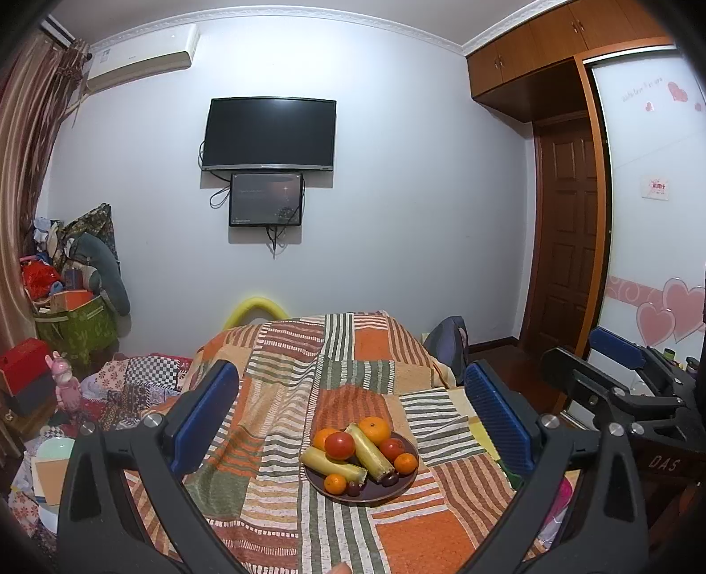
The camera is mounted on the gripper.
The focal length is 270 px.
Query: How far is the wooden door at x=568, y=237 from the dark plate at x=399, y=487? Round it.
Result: About 212cm
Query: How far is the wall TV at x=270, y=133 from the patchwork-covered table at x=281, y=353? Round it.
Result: About 117cm
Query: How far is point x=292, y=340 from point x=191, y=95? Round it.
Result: About 154cm
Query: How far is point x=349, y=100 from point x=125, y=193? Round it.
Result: About 147cm
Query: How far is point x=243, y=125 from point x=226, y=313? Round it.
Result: About 107cm
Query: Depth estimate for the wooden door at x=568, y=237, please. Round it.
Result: About 159cm
